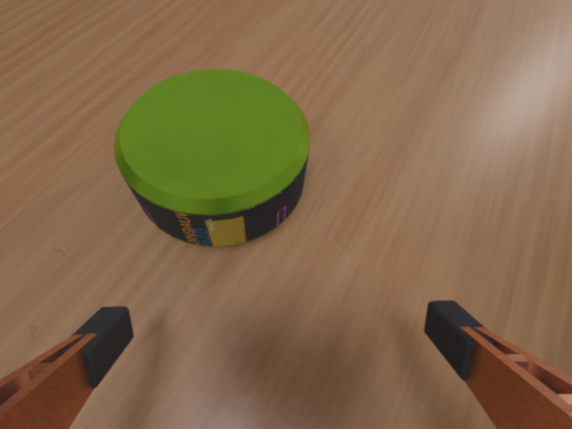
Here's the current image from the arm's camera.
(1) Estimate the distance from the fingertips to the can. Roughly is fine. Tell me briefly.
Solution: Something like 72 mm.
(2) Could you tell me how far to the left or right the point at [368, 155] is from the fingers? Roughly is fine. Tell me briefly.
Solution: Best guess: 51 mm right.
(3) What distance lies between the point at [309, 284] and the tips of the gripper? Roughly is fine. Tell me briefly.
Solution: It's 48 mm.
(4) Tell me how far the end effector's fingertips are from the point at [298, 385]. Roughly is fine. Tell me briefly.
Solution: About 42 mm from the point at [298, 385].
